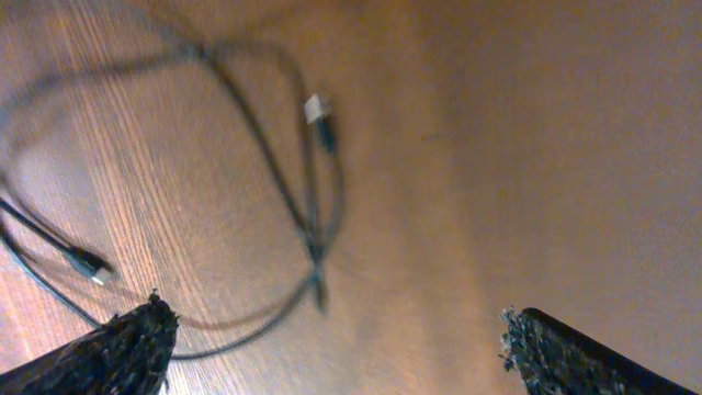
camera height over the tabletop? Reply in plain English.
The camera is at 0.221 meters.
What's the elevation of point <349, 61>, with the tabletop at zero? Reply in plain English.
Its height is 0.000 meters.
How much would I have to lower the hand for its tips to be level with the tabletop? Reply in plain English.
I'd estimate 0.131 meters.
